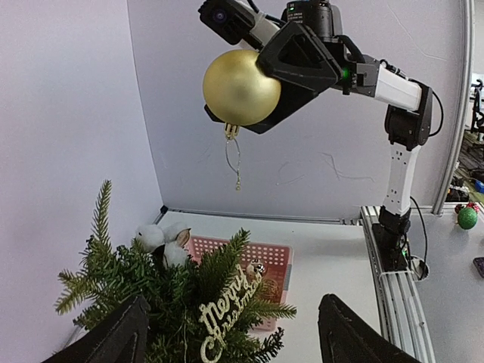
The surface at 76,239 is 0.182 m above the table.
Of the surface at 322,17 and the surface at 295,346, the surface at 295,346 is lower.
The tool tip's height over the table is 0.440 m.
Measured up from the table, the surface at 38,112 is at 0.499 m.
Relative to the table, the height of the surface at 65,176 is 0.335 m.
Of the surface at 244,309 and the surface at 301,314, the surface at 244,309 is higher.
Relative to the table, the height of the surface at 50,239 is 0.234 m.
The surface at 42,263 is 0.202 m above the table.
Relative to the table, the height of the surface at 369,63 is 0.515 m.
